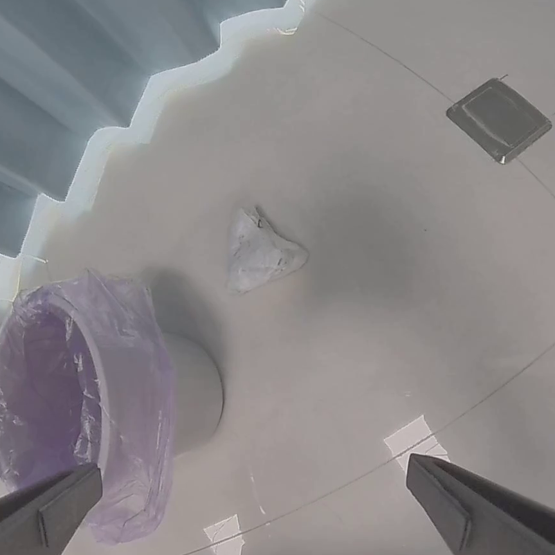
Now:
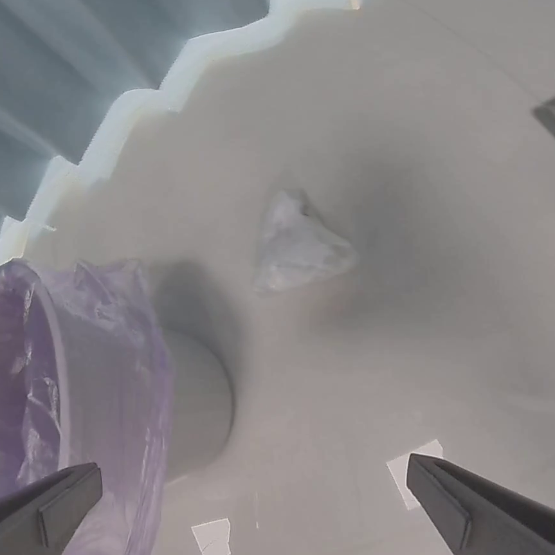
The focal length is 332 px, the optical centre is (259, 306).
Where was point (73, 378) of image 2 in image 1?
[104, 367]
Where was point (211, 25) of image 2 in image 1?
[168, 63]
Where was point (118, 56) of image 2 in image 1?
[86, 99]
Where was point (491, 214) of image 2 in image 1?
[413, 206]
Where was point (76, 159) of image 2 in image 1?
[61, 196]
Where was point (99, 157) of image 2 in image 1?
[81, 192]
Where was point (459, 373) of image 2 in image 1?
[398, 337]
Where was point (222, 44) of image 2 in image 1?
[178, 77]
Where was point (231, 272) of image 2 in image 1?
[208, 279]
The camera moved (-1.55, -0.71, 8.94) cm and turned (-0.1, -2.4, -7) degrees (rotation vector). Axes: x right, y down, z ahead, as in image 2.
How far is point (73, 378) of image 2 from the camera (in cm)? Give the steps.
In image 1: (104, 367)
Lens distortion: too large to triangulate
Depth by eye ≈ 17.3 cm
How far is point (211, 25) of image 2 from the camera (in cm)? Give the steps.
In image 1: (168, 63)
Lens distortion: too large to triangulate
Depth by eye ≈ 49.5 cm
